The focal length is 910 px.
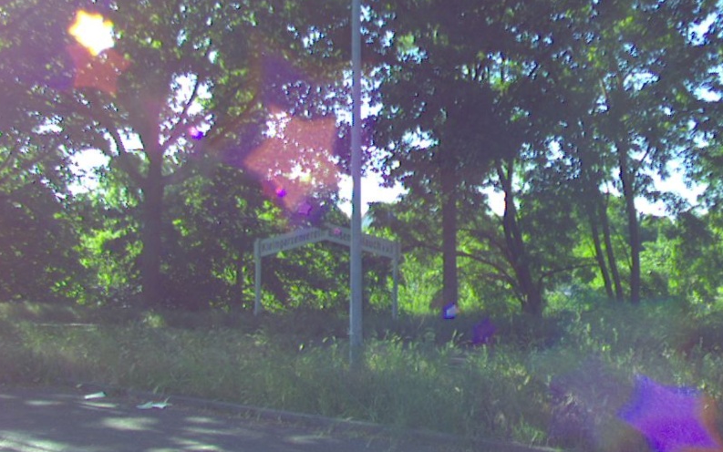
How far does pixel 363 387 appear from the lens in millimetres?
8912

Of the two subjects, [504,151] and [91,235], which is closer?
[504,151]

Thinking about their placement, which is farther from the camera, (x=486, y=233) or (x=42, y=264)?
(x=42, y=264)

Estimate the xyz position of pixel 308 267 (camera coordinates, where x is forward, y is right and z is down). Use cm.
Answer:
(2867, -166, 129)

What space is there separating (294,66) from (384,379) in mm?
4742

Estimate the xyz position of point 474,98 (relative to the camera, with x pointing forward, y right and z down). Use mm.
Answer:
(14100, 1744, -1905)

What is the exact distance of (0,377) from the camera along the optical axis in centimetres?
1204

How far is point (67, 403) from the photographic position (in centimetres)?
1101

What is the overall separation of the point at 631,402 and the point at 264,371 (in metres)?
5.59

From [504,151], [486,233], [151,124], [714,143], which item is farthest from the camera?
[486,233]

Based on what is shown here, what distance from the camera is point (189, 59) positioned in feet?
51.1

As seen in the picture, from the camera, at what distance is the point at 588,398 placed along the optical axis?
7.89m

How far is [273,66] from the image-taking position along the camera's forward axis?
38.5 feet

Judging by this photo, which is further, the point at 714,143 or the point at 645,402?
the point at 714,143

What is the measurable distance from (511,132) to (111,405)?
25.0ft

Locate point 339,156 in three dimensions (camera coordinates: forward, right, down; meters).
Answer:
(16.08, -0.39, -1.20)

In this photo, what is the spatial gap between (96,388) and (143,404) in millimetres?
1102

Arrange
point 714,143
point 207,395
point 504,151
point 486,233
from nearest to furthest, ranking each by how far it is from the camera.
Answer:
point 207,395 → point 504,151 → point 714,143 → point 486,233

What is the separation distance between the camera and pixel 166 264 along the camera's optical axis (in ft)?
84.4

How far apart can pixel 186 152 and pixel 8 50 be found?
39.1 feet

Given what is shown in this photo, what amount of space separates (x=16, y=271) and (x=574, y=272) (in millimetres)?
19312

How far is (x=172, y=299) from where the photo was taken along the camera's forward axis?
87.5ft

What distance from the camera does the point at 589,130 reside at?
50.8ft
